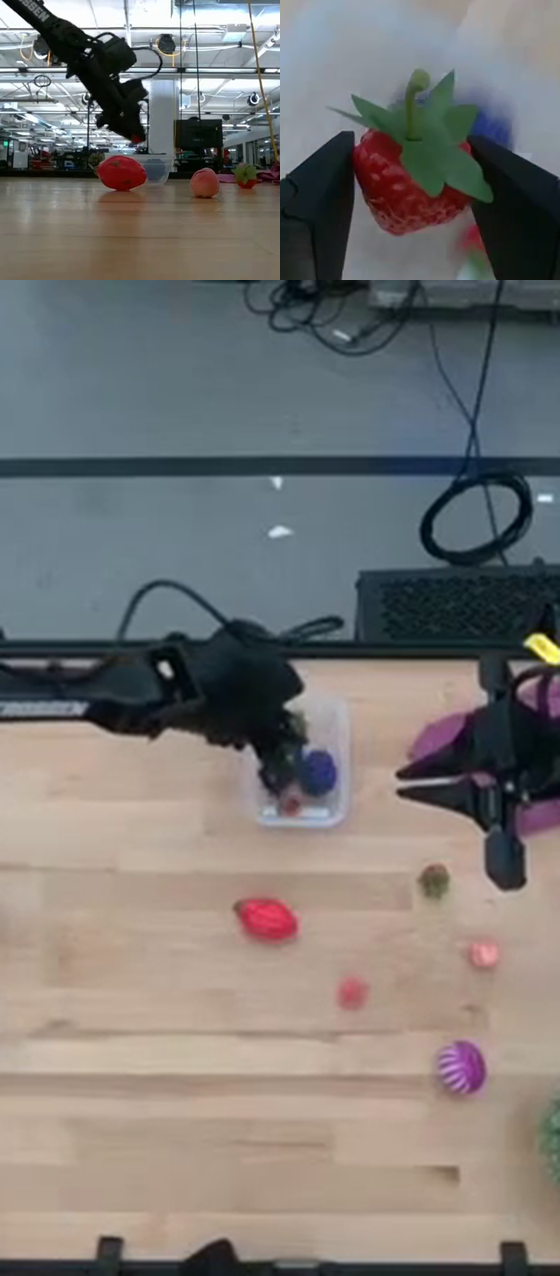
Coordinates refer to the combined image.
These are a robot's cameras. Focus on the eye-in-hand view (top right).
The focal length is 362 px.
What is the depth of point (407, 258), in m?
0.179
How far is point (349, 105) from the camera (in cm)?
20.2
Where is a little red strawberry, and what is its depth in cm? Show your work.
Pixel: (403, 177)
Edges: (355, 171), (468, 133)
Span in pixels = sqrt((468 - 355)**2 + (171 - 133)**2) = 119 px
True span ~ 3.0 cm
Depth = focal length * true span / span in pixels = 362 * 3.0 / 119 = 9.1 cm
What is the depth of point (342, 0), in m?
0.224
